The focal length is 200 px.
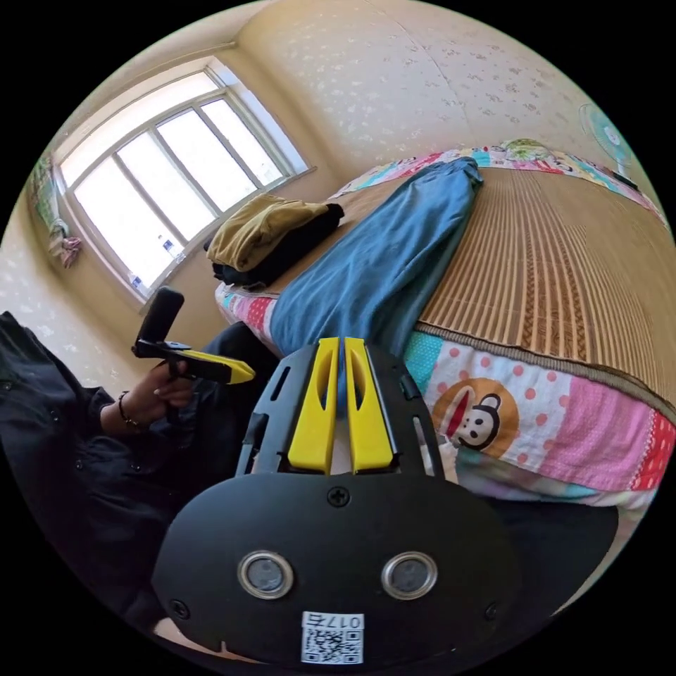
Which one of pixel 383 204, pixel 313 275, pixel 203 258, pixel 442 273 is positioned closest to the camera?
pixel 442 273

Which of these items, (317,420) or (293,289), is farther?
(293,289)

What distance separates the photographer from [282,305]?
337mm

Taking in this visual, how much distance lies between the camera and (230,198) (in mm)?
1234

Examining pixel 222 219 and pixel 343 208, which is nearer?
pixel 343 208

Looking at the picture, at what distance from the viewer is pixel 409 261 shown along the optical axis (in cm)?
23.1

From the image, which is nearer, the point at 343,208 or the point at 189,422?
the point at 189,422

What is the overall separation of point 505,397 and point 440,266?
0.167 m

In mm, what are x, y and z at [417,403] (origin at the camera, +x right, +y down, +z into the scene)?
(33, 24, 77)

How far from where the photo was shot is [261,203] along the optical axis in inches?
20.52

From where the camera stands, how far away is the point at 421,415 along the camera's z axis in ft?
0.237

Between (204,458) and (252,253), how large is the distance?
443 millimetres

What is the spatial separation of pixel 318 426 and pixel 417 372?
0.409 ft

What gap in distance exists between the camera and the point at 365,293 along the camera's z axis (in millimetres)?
232

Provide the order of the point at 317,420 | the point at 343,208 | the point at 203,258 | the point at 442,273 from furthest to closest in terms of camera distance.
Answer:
the point at 203,258
the point at 343,208
the point at 442,273
the point at 317,420

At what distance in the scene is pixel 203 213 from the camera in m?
1.138

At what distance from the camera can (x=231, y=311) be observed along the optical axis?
587 millimetres

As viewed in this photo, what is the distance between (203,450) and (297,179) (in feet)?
6.484

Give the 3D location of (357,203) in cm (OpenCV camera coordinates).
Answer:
(7.3, -54.9, 64.9)

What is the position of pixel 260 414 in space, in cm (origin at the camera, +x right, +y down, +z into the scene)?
(-3.1, 2.7, 7.3)

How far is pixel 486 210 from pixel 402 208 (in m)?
0.189

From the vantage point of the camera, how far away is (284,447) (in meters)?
0.062

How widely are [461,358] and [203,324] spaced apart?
1614 millimetres
